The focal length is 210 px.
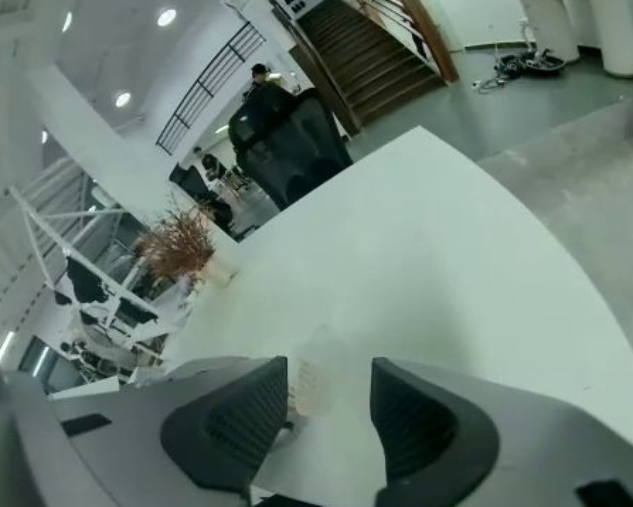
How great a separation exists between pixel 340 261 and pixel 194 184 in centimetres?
220.6

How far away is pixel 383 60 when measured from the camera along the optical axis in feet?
7.47

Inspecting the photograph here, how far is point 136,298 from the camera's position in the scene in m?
1.09

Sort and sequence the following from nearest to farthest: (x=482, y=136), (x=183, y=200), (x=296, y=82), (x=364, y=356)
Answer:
(x=364, y=356), (x=482, y=136), (x=183, y=200), (x=296, y=82)

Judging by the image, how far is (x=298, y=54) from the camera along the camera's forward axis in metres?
1.84

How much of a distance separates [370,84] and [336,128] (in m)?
2.44

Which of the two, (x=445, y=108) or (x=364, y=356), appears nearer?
(x=364, y=356)

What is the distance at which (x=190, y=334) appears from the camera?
1.721 ft

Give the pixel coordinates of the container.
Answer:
(302,381)

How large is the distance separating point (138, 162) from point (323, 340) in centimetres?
163.8

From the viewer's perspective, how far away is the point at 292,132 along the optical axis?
0.84 meters

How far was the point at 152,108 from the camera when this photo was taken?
536.0 centimetres

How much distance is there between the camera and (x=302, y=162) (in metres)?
0.92

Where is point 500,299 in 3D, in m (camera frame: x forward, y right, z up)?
(0.142, 0.154, -0.039)

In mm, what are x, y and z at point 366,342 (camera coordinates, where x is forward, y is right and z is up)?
(209, 51, -92)

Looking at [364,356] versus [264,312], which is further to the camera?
[264,312]

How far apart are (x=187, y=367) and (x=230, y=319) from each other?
0.781 feet

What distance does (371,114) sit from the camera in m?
2.37
